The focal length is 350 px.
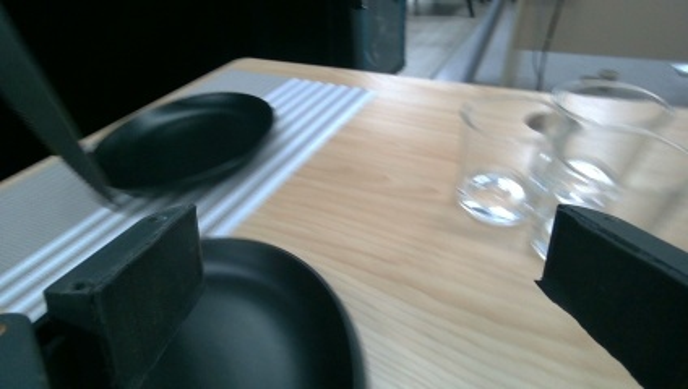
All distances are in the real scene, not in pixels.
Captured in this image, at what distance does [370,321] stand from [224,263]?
10.9cm

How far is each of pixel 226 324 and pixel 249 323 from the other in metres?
0.015

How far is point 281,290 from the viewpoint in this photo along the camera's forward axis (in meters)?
0.231

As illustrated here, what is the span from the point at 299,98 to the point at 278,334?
37.6 cm

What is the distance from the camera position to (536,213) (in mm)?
273

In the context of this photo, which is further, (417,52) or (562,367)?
(417,52)

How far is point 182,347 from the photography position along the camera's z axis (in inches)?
8.61

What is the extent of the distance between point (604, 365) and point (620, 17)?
1.509 meters

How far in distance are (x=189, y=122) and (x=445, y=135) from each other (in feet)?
1.081

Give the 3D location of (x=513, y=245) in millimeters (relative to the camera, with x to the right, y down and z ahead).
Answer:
(133, 40, 274)

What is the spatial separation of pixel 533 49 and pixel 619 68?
0.949 meters

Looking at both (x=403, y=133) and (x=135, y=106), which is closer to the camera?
(x=403, y=133)

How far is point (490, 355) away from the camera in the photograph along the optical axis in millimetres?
211

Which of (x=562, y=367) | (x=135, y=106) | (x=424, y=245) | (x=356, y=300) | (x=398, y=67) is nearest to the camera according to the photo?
(x=562, y=367)

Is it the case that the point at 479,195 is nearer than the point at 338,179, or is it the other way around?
the point at 479,195

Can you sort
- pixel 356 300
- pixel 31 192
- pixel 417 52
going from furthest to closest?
pixel 417 52 → pixel 31 192 → pixel 356 300

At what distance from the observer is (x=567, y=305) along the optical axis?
77 mm

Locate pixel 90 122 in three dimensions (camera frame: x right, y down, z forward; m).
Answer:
(-0.790, -0.225, 1.094)

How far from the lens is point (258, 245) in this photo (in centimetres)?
24.5

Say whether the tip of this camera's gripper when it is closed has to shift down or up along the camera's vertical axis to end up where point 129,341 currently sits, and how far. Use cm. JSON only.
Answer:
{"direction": "down", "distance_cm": 1.9}

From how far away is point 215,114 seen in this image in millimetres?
473

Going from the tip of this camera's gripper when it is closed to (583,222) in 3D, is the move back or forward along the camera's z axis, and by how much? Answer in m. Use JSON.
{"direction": "back", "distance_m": 0.041}

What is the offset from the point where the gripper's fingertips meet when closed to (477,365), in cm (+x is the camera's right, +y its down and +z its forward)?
(7.2, 9.6, 9.6)

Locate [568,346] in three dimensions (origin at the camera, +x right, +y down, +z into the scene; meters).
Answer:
(0.137, 0.092, 0.211)

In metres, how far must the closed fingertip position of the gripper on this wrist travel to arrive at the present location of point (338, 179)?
0.249

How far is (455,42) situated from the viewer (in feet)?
8.280

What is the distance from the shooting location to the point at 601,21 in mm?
1265
